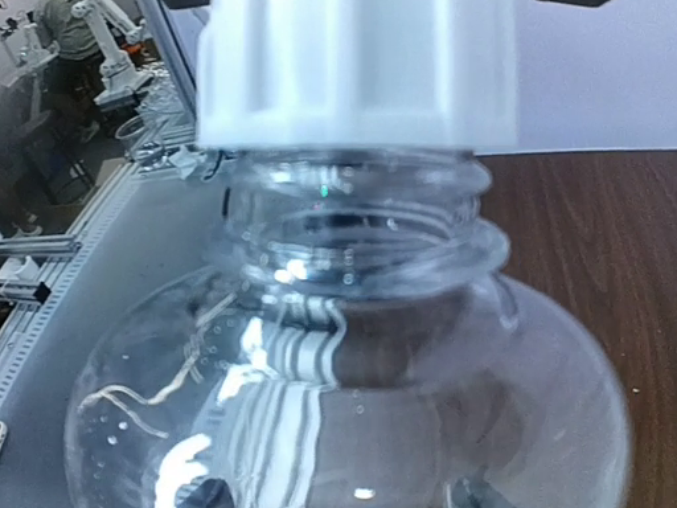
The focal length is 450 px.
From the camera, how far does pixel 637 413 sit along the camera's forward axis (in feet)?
1.02

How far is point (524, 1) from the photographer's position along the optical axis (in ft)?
1.57

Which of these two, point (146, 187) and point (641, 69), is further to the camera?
point (146, 187)

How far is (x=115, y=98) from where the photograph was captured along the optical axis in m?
1.13

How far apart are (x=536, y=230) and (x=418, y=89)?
1.604 feet

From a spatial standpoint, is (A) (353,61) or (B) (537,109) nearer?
(A) (353,61)

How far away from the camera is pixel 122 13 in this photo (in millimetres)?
1020

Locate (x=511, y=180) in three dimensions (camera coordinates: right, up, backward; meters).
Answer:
(0.227, 0.095, -0.555)

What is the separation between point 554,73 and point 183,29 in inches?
21.66

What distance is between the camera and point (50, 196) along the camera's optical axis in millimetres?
2420

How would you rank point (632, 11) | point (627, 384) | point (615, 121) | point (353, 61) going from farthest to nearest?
point (615, 121)
point (632, 11)
point (627, 384)
point (353, 61)

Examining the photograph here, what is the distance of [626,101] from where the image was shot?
21.30 inches

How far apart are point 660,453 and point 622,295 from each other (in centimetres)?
16.9

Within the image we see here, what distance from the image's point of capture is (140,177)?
0.81 metres

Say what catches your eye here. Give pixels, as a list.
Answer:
- tall clear bottle [355,414]

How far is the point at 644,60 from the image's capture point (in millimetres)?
489

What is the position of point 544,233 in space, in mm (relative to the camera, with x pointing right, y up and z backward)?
(236, 22, -479)

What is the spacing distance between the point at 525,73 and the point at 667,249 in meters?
0.30
